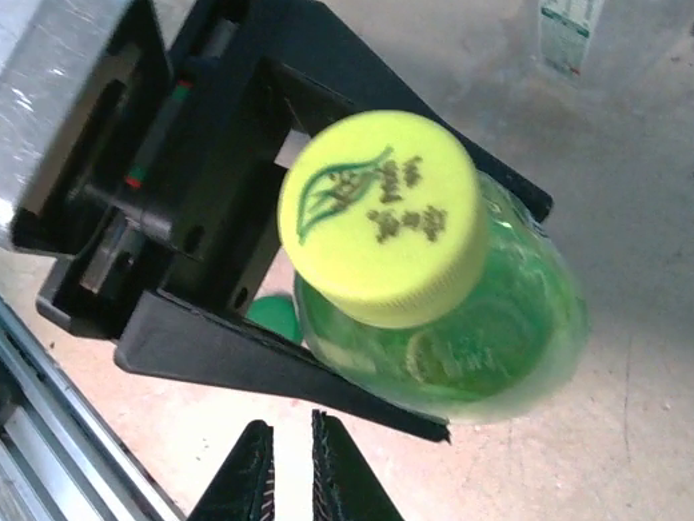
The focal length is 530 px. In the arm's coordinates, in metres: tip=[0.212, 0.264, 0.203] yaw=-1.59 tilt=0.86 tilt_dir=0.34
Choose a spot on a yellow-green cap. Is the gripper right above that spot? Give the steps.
Yellow-green cap: at (381, 217)
Spot straight below the gripper: (439, 434)
Gap right in the picture ≈ 0.024 m (as if seen from straight overhead; perspective puts the point's pixel left of the landing spot)
Gap up in the picture ≈ 0.031 m
Picture right, in the arm's axes = (cos(yaw), sin(yaw)) = (cos(-1.59), sin(-1.59)) = (-0.019, -1.000)
Picture up, in the arm's axes = (-sin(yaw), cos(yaw)) = (1.000, -0.019)
Move = gap right * picture right + gap up * picture up = 0.024 * (-0.019, -1.000) + 0.031 * (1.000, -0.019) = (0.031, -0.025) m
Goal = tip + move = (0.212, 0.264) + (0.031, -0.025) = (0.243, 0.239) m
Distance to move = sqrt(0.031^2 + (-0.025)^2) = 0.040 m
Lined up (within 0.02 m)? 0.040 >= 0.02, so no
